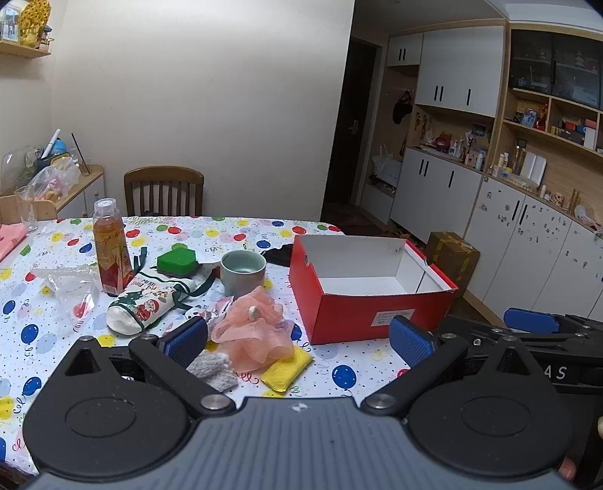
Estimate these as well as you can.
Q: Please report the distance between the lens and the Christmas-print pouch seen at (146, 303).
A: 41 cm
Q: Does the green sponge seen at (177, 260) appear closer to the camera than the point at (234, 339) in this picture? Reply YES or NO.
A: NO
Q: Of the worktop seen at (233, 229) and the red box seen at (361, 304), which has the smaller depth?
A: the red box
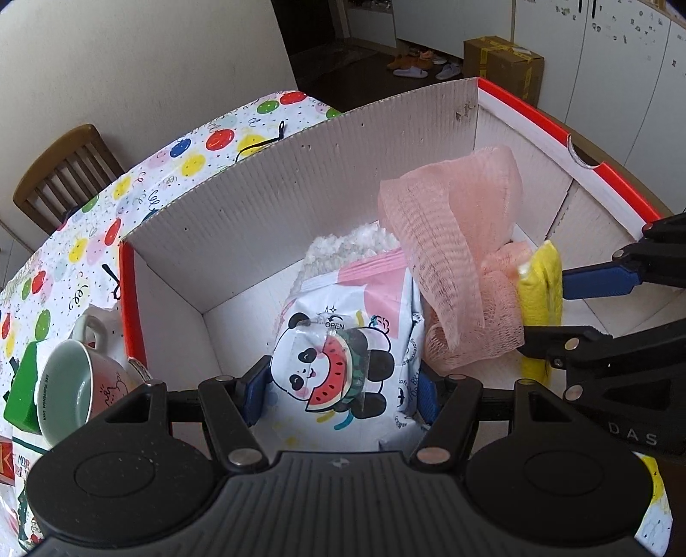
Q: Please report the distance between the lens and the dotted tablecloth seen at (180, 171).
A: 36 cm
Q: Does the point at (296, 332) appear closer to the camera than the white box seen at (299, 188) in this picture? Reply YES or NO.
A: YES
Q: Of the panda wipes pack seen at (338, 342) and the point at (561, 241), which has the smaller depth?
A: the panda wipes pack seen at (338, 342)
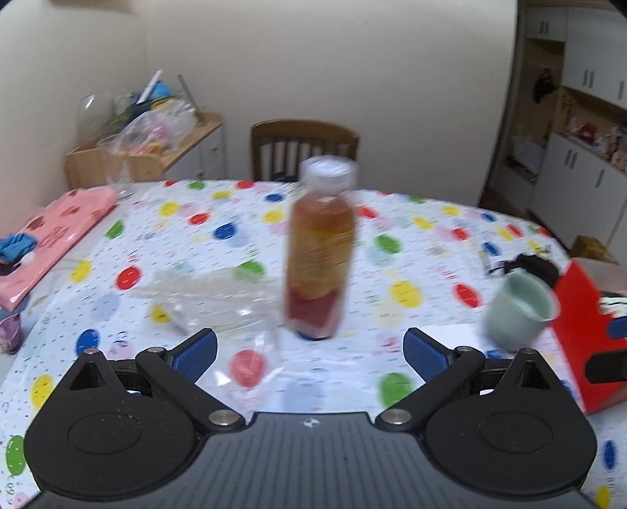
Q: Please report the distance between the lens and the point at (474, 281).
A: 40 cm
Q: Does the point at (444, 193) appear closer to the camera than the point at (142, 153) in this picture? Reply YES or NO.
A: NO
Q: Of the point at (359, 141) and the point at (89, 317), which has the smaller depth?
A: the point at (89, 317)
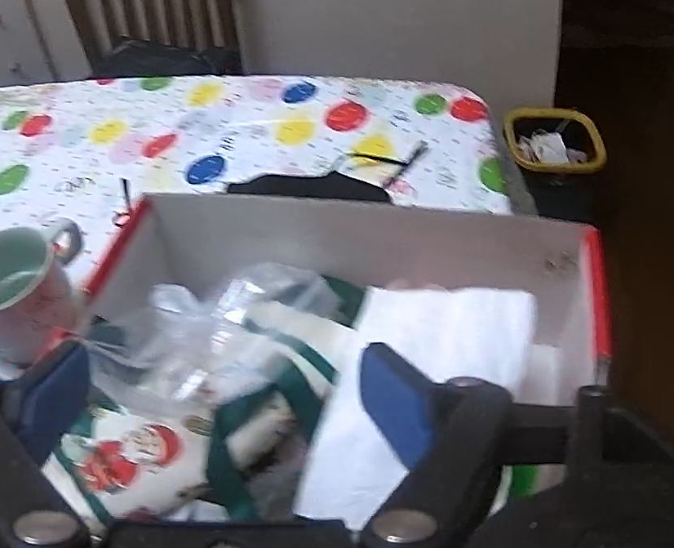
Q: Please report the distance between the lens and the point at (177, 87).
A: 66 cm
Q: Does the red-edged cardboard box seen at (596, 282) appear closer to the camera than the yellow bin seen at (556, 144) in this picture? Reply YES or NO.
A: YES
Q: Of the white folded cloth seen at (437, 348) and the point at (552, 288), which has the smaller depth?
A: the white folded cloth seen at (437, 348)
